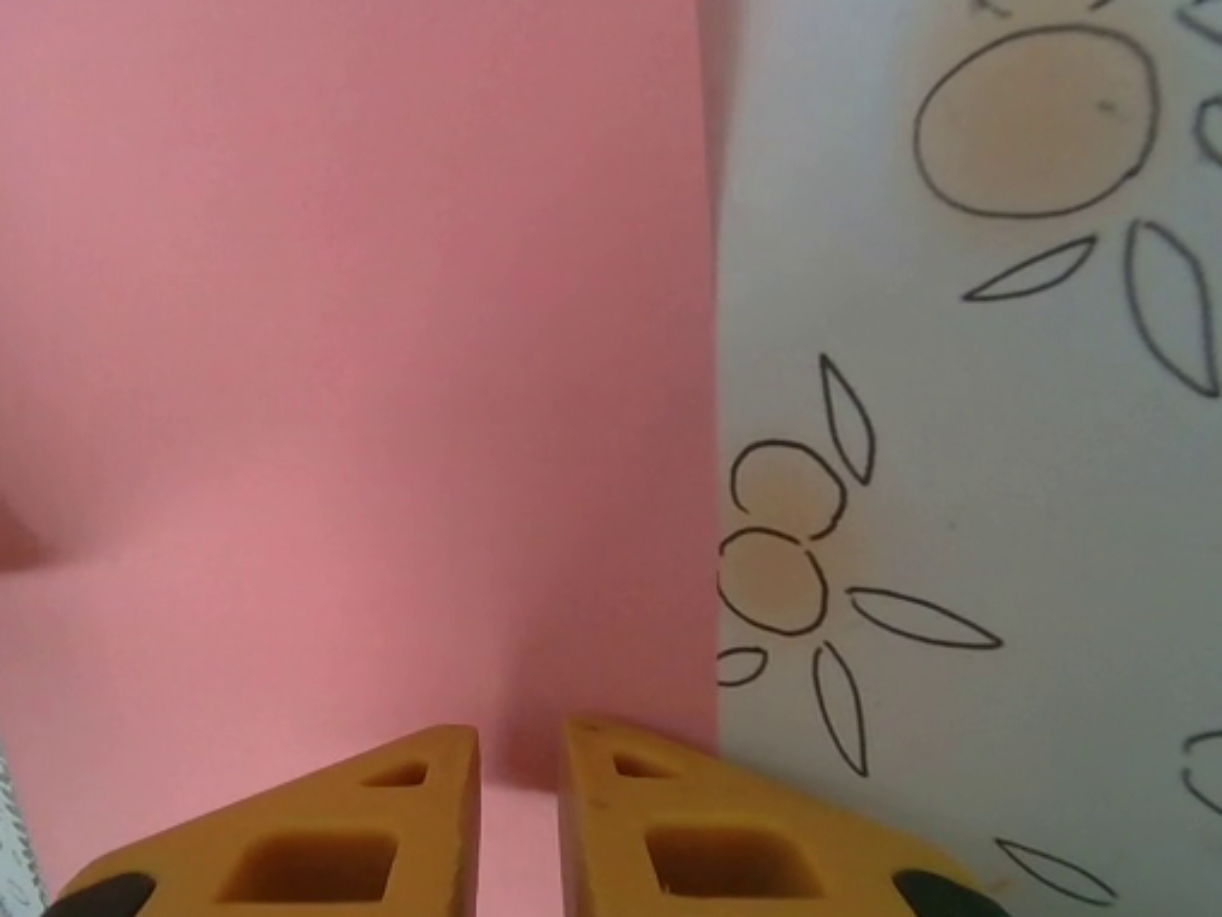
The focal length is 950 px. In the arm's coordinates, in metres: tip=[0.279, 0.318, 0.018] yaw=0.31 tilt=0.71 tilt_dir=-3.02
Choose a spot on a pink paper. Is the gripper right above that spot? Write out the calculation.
Pink paper: at (273, 256)
Where the gripper would land: (524, 767)
Offset right in the image ≈ -0.025 m
Offset up in the image ≈ 0.049 m
Image right, in the arm's axes = (cos(yaw), sin(yaw)) = (cos(0.31), sin(0.31)) = (0.952, 0.305)
Image up, in the arm's axes = (-sin(yaw), cos(yaw)) = (-0.305, 0.952)
Move = offset right * image right + offset up * image up = -0.025 * (0.952, 0.305) + 0.049 * (-0.305, 0.952) = (-0.039, 0.039) m
Goal = tip + move = (0.279, 0.318) + (-0.039, 0.039) = (0.240, 0.357) m
Distance to move = sqrt((-0.039)^2 + 0.039^2) = 0.055 m
Lined up (within 0.02 m)? 0.055 >= 0.02, so no
